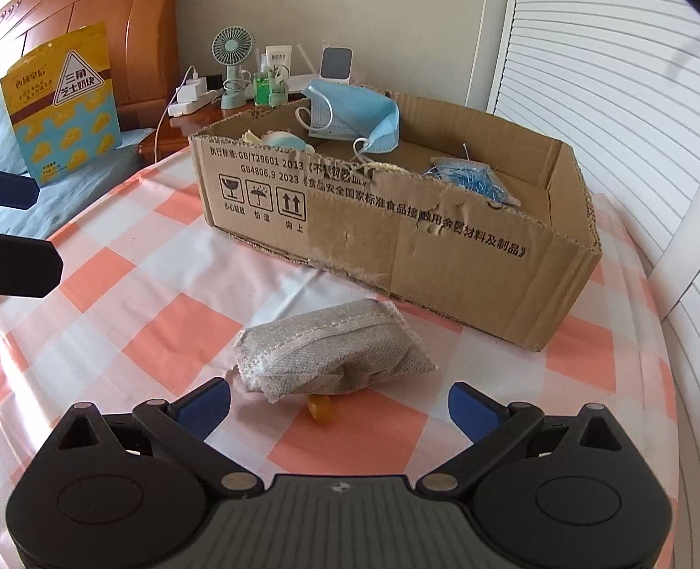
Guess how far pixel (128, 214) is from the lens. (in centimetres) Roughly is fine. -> 27cm
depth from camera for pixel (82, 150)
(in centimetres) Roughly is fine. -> 53cm
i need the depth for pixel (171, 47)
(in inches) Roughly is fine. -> 25in
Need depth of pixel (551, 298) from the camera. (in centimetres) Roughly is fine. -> 15cm
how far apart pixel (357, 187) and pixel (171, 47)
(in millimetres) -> 864mm
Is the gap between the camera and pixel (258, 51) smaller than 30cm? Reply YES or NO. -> NO
